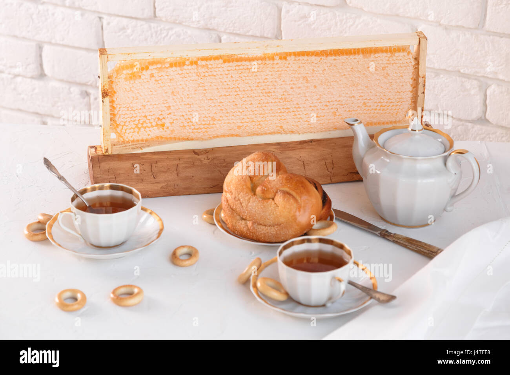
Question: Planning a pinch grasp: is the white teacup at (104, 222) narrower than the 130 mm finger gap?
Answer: yes

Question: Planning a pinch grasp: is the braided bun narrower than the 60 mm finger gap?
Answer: no

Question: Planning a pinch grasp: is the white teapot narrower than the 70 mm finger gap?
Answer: no

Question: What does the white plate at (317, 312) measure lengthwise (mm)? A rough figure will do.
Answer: Roughly 135 mm.

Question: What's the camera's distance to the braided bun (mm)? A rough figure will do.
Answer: 1040 mm from the camera.

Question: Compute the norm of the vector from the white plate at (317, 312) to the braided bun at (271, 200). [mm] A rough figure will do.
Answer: They're about 181 mm apart.

